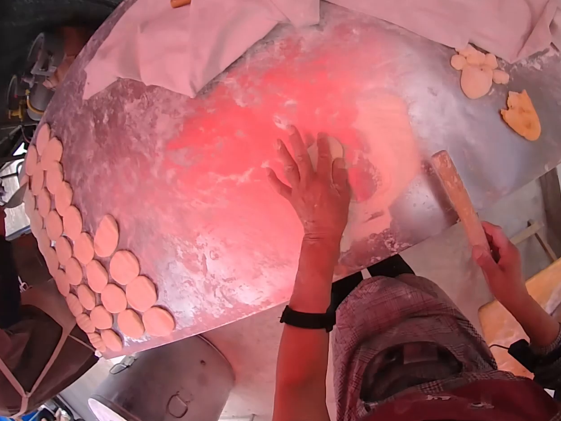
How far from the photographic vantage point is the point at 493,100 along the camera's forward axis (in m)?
0.32

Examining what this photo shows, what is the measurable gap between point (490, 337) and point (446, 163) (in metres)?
0.79

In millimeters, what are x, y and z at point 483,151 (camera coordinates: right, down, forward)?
(315, -98, 342)

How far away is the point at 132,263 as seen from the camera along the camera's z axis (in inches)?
23.86

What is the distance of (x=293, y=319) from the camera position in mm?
342

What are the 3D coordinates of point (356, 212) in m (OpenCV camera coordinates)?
(0.119, 0.003, 0.421)

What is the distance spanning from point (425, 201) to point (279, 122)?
10.48 inches

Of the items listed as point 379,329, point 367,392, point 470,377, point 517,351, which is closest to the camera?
point 470,377

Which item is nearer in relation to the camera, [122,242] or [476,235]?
[476,235]

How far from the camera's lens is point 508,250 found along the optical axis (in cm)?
27.5

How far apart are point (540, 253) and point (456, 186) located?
3.926ft

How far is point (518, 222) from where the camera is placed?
0.91 m

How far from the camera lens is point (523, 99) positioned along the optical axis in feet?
0.93

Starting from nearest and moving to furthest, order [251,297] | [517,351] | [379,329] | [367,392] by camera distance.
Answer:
[517,351]
[367,392]
[251,297]
[379,329]

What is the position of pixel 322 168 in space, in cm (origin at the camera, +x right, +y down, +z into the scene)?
(5.7, -5.8, 37.3)

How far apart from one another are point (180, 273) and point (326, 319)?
1.135 feet

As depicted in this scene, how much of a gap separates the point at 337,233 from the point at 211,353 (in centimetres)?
172.3

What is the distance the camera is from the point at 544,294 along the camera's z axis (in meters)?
0.55

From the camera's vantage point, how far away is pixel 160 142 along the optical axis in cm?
50.2

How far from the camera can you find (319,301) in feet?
1.12

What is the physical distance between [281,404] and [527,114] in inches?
22.04

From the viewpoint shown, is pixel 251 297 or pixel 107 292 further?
pixel 107 292

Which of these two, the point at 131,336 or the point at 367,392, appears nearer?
the point at 367,392
